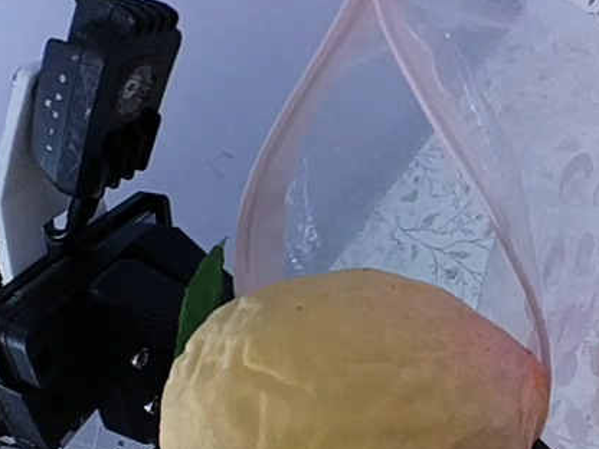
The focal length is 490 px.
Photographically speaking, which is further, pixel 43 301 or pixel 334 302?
pixel 43 301

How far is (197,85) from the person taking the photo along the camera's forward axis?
1.954ft

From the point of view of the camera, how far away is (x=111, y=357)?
141mm

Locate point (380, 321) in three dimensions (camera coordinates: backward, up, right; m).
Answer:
(-0.080, -0.016, 0.013)

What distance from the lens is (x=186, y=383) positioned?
0.082 metres

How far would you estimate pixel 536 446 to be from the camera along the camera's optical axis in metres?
0.080

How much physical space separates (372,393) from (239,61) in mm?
582

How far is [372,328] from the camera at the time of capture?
79 mm

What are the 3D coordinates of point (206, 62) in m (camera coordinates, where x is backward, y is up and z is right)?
(-0.587, 0.201, -0.119)

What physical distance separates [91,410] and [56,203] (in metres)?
0.069

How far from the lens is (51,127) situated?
0.116 m

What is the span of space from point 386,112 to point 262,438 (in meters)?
0.637

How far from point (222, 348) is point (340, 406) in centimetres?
2.3

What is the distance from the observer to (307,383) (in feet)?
0.237

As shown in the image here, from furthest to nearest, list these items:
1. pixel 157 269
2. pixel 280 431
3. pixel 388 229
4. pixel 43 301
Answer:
pixel 388 229
pixel 157 269
pixel 43 301
pixel 280 431

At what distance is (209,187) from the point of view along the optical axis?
657 millimetres

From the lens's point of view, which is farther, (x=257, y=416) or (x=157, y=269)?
(x=157, y=269)

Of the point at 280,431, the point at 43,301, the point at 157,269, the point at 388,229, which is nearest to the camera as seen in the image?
the point at 280,431

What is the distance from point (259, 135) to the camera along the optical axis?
64.6 centimetres

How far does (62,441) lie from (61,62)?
113 mm

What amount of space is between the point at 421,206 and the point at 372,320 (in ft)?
1.764

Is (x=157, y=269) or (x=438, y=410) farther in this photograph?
(x=157, y=269)

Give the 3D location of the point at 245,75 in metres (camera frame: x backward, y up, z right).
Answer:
(-0.607, 0.190, -0.071)
